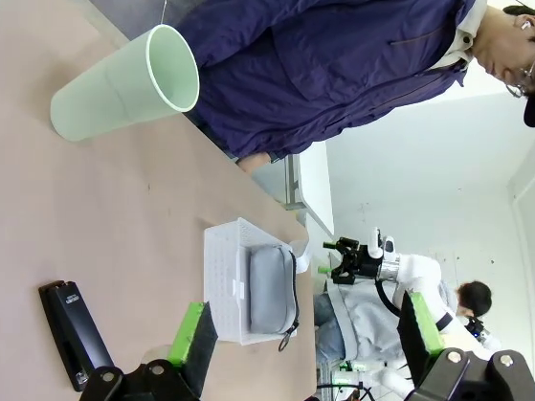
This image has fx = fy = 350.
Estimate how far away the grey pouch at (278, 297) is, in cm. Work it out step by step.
Real span: about 9.7 cm
Endpoints: (250, 299), (296, 297)
Span in the image = sqrt((296 - 250)^2 + (299 - 297)^2) = 46 px
Distance from the camera = focal length * real span / span in the image = 350 * 9.7 / 46 = 73.8 cm
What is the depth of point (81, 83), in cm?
29.4
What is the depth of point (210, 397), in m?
0.521
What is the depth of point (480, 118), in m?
2.407
